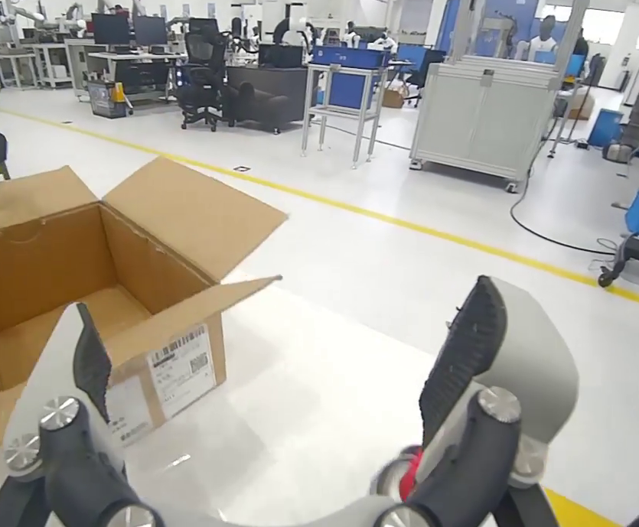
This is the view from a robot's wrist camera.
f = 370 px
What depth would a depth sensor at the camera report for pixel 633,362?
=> approximately 1.65 meters
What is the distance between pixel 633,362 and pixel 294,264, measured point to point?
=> approximately 1.68 meters
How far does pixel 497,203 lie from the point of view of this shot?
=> approximately 3.30 meters
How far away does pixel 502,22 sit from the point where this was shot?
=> approximately 4.09 meters
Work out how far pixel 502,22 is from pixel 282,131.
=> approximately 2.70 meters
